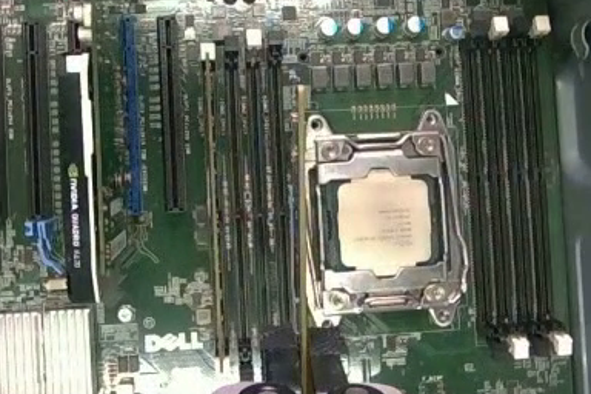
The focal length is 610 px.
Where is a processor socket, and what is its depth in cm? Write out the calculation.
Position in the image: (385, 234)
Edge pixels: (382, 134), (389, 310)
Size in the image = √((389 - 382)² + (310 - 134)²) = 176 px
Real size ≈ 8.2 cm
Distance from the camera = focal length · real size / size in the image = 610 · 8.2 / 176 = 28.4 cm
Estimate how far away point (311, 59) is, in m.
0.290
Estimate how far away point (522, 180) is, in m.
0.292
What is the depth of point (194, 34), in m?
0.286
